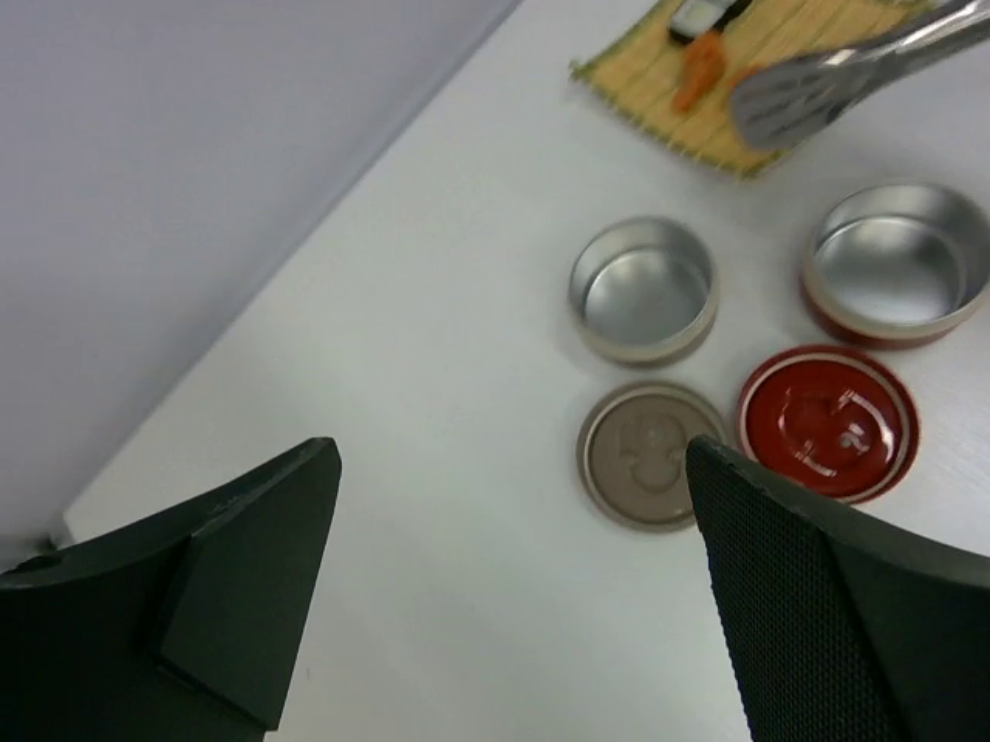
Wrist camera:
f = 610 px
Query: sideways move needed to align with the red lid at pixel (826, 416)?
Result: right 230 millimetres
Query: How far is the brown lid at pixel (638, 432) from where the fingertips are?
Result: 339 millimetres
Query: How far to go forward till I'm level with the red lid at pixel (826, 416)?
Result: 175 millimetres
